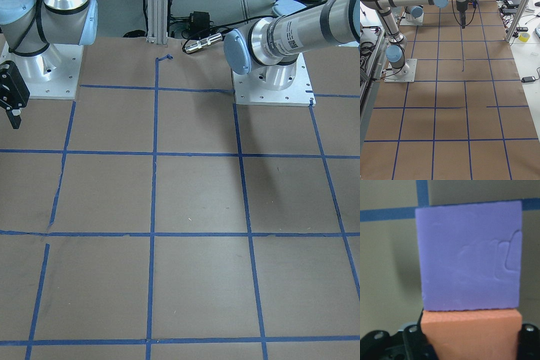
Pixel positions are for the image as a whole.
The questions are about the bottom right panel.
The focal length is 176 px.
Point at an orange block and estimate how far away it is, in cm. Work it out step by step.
Location: (470, 335)
Endpoints: (424, 334), (518, 334)
Apparent span = 518 − 424 = 94 px
True span ≈ 5.9 cm
Distance from the camera = focal length × true span / apparent span = 176 × 5.9 / 94 = 11.0 cm
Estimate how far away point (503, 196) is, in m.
0.16
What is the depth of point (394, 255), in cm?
17.2
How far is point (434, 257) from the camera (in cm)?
10.8
